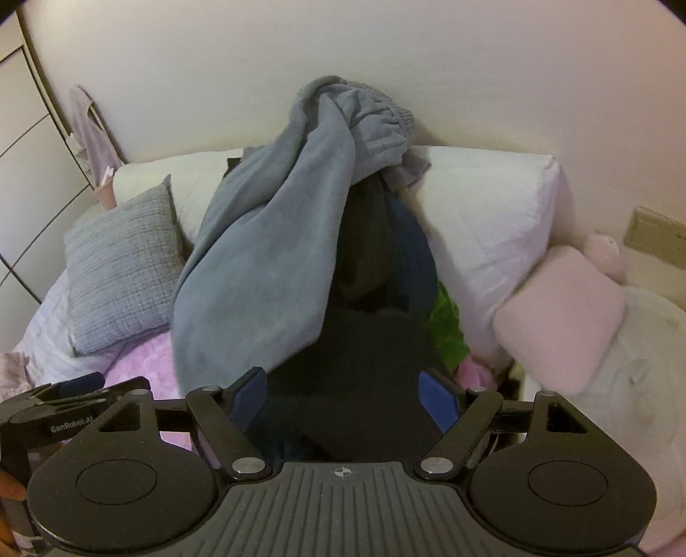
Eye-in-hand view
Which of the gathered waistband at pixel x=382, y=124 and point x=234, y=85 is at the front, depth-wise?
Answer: gathered waistband at pixel x=382, y=124
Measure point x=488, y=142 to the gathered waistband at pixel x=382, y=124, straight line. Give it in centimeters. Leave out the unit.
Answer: 18.5
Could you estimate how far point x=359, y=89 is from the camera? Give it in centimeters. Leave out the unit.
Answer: 46.3
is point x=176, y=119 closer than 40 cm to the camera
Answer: No
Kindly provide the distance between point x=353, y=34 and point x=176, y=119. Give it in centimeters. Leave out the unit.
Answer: 67.5
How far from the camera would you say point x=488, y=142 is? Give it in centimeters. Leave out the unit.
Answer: 44.9
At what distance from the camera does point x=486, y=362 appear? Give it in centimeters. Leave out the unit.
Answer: 54.2
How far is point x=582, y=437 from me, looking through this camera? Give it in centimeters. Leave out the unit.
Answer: 5.5
